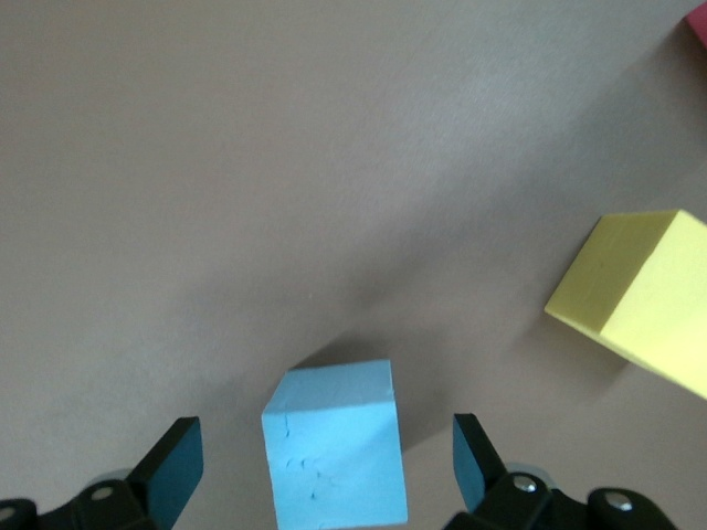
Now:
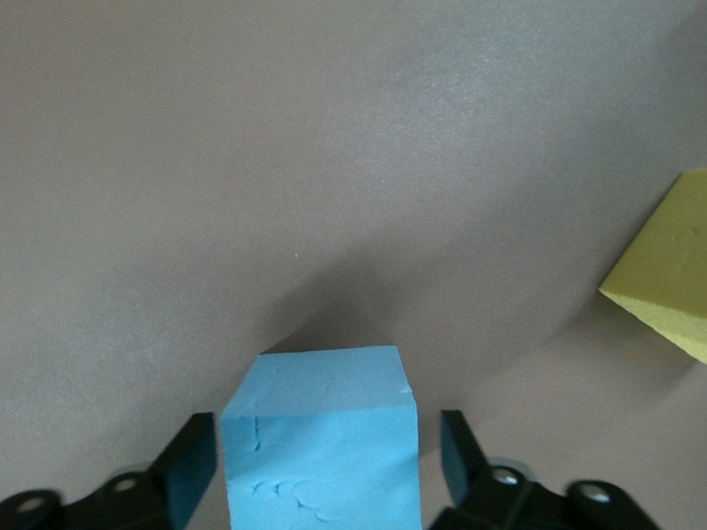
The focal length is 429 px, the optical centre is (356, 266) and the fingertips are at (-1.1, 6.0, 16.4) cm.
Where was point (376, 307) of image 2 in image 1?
[372, 331]
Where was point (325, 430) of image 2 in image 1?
[333, 422]
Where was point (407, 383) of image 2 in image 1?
[391, 387]
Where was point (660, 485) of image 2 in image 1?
[609, 462]
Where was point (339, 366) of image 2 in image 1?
[345, 376]
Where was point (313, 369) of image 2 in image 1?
[326, 379]
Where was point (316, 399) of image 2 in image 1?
[327, 400]
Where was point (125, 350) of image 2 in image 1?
[188, 372]
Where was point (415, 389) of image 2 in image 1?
[402, 391]
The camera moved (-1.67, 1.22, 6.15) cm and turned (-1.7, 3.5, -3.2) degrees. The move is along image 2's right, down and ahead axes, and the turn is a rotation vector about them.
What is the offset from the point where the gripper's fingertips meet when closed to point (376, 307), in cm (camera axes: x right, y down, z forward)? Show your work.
Same point in image 1: (372, 331)
Lens distortion: small
With the camera's turn undone = (372, 331) rotated by (1.7, -3.5, 3.2) degrees = (343, 318)
Shift in x = 343 − 376 = -33 px
Pixels from centre = 343 − 356 = -13 px
Depth = (focal length × move right − pixels from centre × move ahead) ÷ shift = (429 × (-1.67) − (-13) × 6.15) ÷ (-33) = (-716.43 − (-79.95)) ÷ (-33) = -636.48 ÷ (-33) = 19.3 cm
Right of the camera = (x − centre x) × depth ÷ focal length = (376 − 356) × 19.3 ÷ 429 = 0.9 cm
Down from the camera = (y − centre y) × depth ÷ focal length = (307 − 266) × 19.3 ÷ 429 = 1.8 cm
From the fingertips = (right, down, depth) − fingertips = (0.9, 1.8, 19.3) − (-1.1, 6.0, 16.4) = (2.0, -4.2, 2.9) cm
Between the fingers? no
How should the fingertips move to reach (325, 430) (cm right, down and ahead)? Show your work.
Same point in image 1: (333, 422)
Lens distortion: small
With the camera's turn undone = (333, 422) rotated by (1.7, -3.5, 3.2) degrees = (299, 406)
Shift in x = 299 − 325 = -26 px
Pixels from centre = 299 − 356 = -57 px
Depth = (focal length × move right − pixels from centre × move ahead) ÷ shift = (429 × (-1.67) − (-57) × 6.15) ÷ (-26) = (-716.43 − (-350.55)) ÷ (-26) = -365.88 ÷ (-26) = 14.1 cm
Right of the camera = (x − centre x) × depth ÷ focal length = (325 − 356) × 14.1 ÷ 429 = -1.0 cm
Down from the camera = (y − centre y) × depth ÷ focal length = (430 − 266) × 14.1 ÷ 429 = 5.4 cm
From the fingertips = (right, down, depth) − fingertips = (-1.0, 5.4, 14.1) − (-1.1, 6.0, 16.4) = (0.1, -0.6, -2.3) cm
Between the fingers? yes
